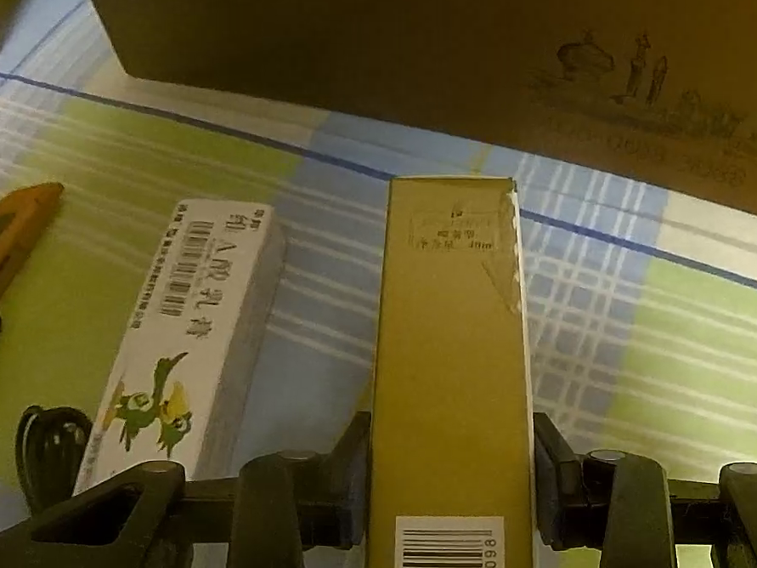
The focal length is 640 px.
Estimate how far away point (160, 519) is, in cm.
7.3
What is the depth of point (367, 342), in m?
0.216
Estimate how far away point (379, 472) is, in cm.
11.9
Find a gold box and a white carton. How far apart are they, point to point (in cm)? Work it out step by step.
Gold box: pixel (452, 367), depth: about 13.0 cm
White carton: pixel (189, 351), depth: about 18.4 cm
Difference in the image plane: about 8.1 cm
Depth difference = 18.4 - 13.0 = 5.4 cm
Straight-line distance = sqrt(difference in the image plane^2 + depth difference^2) = sqrt(8.1^2 + 5.4^2) = 9.7 cm
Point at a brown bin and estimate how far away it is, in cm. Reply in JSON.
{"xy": [452, 26], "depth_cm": 20.9}
